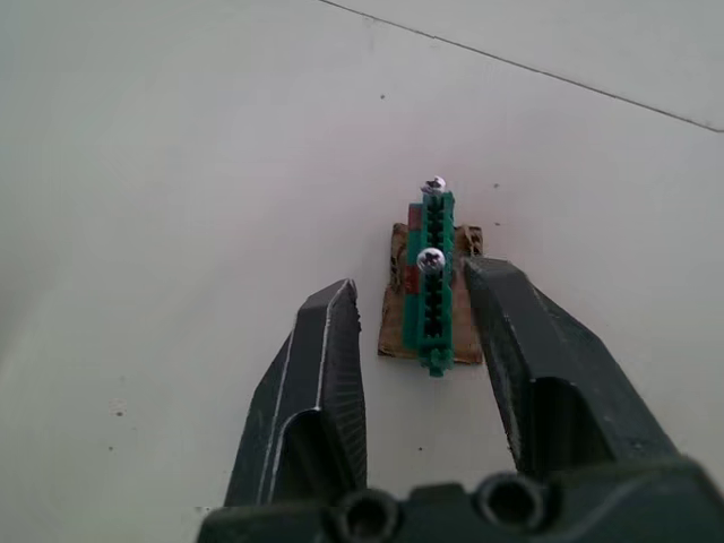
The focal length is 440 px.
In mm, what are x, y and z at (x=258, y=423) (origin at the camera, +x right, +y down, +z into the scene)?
(-15, 23, 64)

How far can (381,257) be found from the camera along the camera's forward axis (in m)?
0.12

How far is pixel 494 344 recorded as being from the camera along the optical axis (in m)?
0.07

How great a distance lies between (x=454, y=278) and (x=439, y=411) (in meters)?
0.04

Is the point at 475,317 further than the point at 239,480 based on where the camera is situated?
Yes

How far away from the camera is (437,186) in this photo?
11.4cm

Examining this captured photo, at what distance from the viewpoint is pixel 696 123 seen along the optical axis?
0.436 ft

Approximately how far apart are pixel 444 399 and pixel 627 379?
44 millimetres

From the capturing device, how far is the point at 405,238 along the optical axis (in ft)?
0.40

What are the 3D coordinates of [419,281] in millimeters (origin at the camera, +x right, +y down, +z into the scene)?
(13, 4, 107)

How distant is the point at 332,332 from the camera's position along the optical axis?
0.08 metres

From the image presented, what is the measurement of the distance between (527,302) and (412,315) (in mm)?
38

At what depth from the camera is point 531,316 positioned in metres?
0.07

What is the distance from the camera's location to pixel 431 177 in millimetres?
129

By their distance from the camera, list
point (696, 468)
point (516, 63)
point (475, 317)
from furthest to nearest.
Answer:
point (516, 63)
point (475, 317)
point (696, 468)

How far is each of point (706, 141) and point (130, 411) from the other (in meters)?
0.17

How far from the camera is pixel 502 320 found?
7.0cm

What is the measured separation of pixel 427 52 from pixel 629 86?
0.07 m

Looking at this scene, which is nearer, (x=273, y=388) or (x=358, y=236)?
(x=273, y=388)

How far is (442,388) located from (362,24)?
0.438 feet

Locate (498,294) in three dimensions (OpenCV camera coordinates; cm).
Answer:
(2.3, 0.5, 7.5)

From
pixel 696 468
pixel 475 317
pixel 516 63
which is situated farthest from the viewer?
pixel 516 63
